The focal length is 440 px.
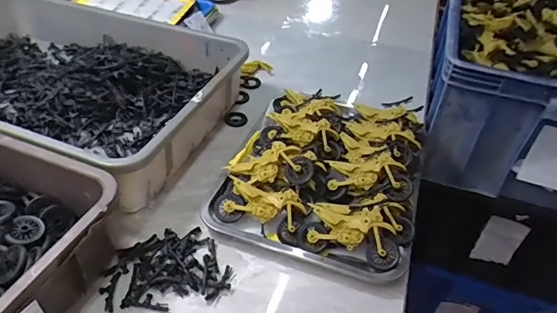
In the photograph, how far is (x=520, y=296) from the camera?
2.947 ft

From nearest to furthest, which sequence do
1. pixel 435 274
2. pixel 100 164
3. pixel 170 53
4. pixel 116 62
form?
pixel 100 164
pixel 116 62
pixel 170 53
pixel 435 274

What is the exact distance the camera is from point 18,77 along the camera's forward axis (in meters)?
0.771

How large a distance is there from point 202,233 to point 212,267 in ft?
0.171

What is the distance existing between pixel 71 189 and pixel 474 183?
63.8cm

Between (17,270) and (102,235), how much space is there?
9.3 centimetres

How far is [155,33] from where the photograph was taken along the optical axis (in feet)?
2.536

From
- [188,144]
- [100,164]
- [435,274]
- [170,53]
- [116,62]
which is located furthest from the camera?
[435,274]

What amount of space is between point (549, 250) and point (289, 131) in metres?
0.551

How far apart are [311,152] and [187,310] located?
0.882ft

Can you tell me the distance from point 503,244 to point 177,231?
627 mm

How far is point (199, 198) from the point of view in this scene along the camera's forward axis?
0.592 metres

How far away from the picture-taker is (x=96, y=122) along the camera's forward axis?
679mm

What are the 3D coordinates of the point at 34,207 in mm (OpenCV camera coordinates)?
(-281, 59, 508)

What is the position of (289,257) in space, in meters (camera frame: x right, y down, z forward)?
(0.013, 0.119, 0.517)

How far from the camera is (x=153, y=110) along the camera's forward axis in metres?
0.710

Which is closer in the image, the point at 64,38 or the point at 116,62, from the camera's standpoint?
the point at 116,62

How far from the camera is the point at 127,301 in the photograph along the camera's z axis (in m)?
0.469

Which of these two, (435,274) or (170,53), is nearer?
(170,53)

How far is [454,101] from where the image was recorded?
67.9 centimetres

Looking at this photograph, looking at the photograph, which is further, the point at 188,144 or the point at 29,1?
the point at 29,1

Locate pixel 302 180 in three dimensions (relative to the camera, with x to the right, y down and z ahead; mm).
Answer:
(30, 30, 564)
